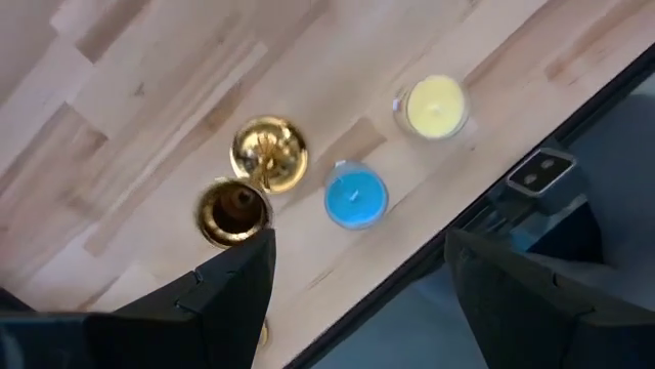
Can you tell if the point at (307,275) is more than 10cm away from the camera?
=> yes
Distance of the point at (312,270) relative to the point at (487,289)?
=> 26cm
the depth at the point at (18,195)?
=> 29cm
Taking 10cm as the threshold, is the point at (487,289) beyond it from the camera?
=> no
Where along the depth axis is the point at (332,192), counting from the camera?
=> 27cm
Distance from the point at (18,195) to the point at (332,192)?
=> 28cm
